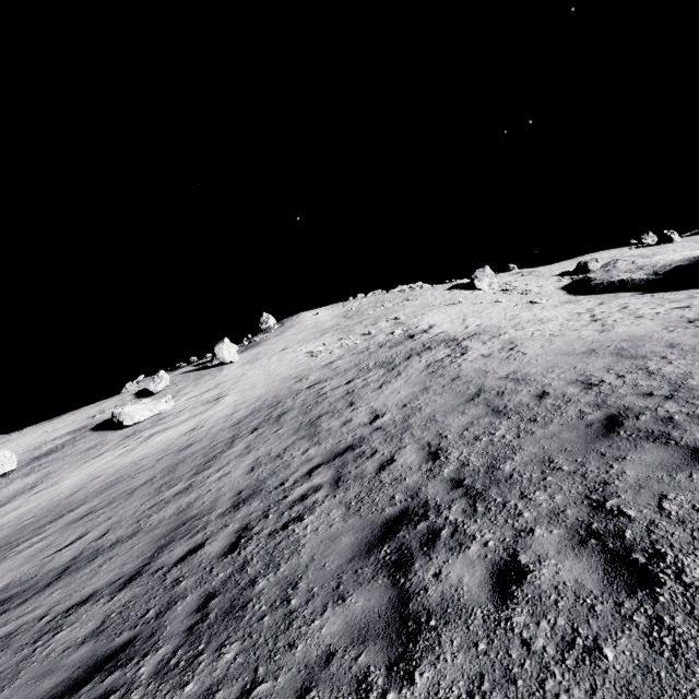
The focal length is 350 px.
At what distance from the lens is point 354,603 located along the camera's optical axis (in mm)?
3865

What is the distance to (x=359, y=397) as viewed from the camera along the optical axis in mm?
13984

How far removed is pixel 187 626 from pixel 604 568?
491cm

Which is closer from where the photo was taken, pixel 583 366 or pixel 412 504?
pixel 412 504

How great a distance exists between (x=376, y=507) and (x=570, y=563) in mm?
3120

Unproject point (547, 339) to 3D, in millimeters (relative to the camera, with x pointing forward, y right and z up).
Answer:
(14180, 8043, 421)

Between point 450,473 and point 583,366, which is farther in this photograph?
point 583,366

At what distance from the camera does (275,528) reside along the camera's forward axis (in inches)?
253

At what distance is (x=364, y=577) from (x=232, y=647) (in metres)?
1.61

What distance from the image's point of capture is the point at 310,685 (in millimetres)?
3061

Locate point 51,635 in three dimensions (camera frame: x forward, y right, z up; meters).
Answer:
(5.57, -4.74, -4.55)

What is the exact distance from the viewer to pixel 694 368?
284 inches

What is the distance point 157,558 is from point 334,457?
13.9 feet

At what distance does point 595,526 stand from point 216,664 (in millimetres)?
4278

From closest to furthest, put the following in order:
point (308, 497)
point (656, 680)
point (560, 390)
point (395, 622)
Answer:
point (656, 680), point (395, 622), point (308, 497), point (560, 390)

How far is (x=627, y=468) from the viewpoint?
4.55 metres

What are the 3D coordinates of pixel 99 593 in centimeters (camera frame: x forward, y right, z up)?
(638, -455, -445)

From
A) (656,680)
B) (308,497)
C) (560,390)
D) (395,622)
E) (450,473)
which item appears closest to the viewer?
(656,680)

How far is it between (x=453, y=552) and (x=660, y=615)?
1907 mm

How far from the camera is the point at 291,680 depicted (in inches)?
125

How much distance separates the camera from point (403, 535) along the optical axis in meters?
4.82

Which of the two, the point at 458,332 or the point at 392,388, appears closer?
the point at 392,388

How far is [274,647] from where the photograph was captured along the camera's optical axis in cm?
364
